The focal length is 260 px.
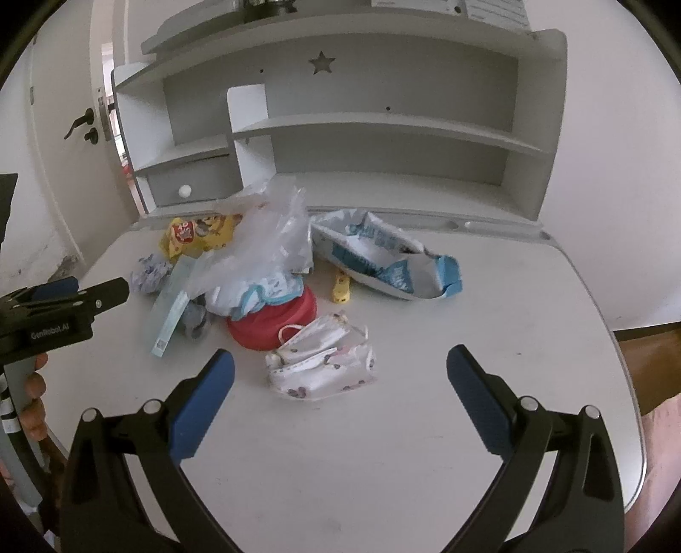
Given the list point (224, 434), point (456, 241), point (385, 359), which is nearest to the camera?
point (224, 434)

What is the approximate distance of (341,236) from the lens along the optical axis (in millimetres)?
193

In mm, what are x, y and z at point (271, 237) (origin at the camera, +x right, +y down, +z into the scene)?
(-39, -25, 142)

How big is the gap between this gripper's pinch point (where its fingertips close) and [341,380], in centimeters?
3.5

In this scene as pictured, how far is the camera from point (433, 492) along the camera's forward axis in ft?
0.347

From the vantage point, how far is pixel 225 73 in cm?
30.7

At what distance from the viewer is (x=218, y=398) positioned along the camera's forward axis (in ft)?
0.272

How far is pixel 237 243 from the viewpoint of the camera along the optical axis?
15.0cm

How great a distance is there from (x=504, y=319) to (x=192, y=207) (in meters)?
0.444

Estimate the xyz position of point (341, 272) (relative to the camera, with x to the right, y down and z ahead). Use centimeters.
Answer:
(0.1, -0.8, 22.9)

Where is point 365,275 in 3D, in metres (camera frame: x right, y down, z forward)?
(0.020, -0.005, 0.205)

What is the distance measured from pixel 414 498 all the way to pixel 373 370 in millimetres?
92

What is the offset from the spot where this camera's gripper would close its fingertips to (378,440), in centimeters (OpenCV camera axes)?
(2.1, 5.9, 0.5)

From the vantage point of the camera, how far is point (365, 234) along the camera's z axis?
0.668 feet

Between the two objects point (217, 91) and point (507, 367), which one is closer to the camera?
point (507, 367)

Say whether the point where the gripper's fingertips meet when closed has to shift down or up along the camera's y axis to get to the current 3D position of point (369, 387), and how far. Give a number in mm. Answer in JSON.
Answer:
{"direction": "down", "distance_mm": 33}

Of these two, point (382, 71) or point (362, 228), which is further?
point (382, 71)

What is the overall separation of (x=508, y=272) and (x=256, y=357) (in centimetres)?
25.2

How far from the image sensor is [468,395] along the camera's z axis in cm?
8.1

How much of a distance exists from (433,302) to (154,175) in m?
0.466

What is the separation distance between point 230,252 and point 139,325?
0.536ft

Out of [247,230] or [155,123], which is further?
[155,123]

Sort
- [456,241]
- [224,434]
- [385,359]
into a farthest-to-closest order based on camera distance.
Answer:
1. [456,241]
2. [385,359]
3. [224,434]

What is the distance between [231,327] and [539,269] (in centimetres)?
31.5

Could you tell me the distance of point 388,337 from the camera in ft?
0.621

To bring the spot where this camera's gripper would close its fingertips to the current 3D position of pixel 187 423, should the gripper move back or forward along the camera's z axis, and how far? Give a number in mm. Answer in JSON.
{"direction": "back", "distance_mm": 69}

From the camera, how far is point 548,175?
0.812 feet
